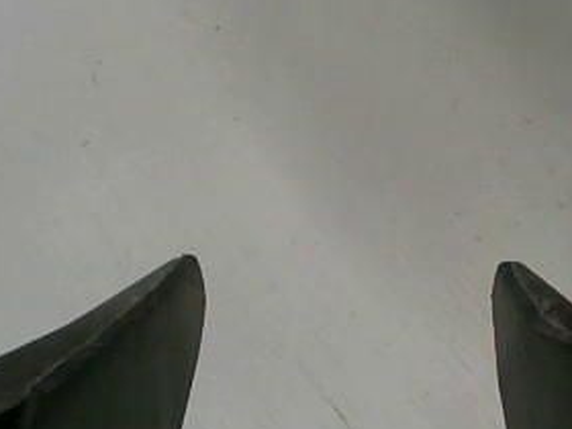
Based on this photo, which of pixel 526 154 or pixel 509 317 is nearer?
pixel 509 317

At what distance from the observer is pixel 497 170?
34.0cm

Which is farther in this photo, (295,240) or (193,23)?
(193,23)

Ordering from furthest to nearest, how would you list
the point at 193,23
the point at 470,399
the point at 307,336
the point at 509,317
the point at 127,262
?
the point at 193,23 → the point at 127,262 → the point at 307,336 → the point at 470,399 → the point at 509,317

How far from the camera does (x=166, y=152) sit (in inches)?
14.75

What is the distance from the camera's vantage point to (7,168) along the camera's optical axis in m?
0.389

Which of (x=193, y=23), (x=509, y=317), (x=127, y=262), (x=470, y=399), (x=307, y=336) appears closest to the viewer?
(x=509, y=317)

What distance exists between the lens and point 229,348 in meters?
0.344

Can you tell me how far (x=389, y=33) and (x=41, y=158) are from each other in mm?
172

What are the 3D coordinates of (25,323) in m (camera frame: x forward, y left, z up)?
(0.366, 0.113, -0.048)

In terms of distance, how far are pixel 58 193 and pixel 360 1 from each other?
0.166 metres

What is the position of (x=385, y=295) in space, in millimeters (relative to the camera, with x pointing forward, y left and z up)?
(336, -42, -34)

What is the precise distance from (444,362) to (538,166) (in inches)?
3.68

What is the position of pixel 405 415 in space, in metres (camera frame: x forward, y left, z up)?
(0.322, -0.049, -0.081)

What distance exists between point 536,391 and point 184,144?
0.282 metres

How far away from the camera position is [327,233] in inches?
13.73

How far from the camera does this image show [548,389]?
0.101 metres

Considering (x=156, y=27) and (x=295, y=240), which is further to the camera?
(x=156, y=27)

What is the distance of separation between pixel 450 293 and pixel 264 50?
5.66 inches

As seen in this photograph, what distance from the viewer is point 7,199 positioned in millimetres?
385

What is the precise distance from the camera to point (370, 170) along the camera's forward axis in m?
0.352

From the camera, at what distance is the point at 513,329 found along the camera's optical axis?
12.7 centimetres

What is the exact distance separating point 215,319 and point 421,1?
0.173 m
